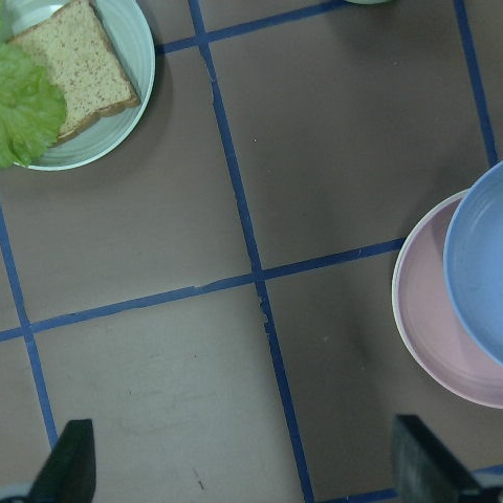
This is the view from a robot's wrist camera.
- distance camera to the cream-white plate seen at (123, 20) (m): 0.470
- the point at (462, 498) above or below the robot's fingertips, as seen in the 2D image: below
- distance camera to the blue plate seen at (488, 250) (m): 0.459
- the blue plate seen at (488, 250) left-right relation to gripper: right
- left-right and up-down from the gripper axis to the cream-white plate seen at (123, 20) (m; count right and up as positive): -0.091, 0.246
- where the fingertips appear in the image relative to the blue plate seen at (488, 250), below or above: below
